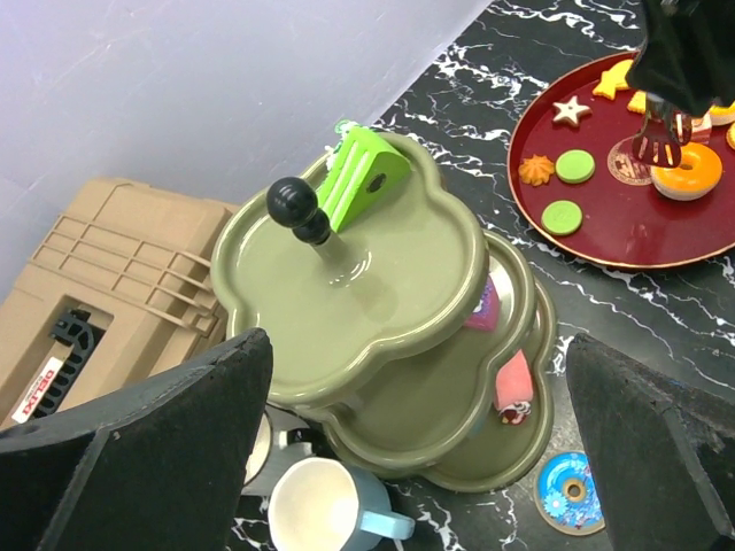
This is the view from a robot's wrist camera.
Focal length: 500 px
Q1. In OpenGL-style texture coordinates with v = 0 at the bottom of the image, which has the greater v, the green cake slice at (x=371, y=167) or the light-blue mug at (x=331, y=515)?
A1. the green cake slice

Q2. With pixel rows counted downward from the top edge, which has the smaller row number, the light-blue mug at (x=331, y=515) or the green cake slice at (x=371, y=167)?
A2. the green cake slice

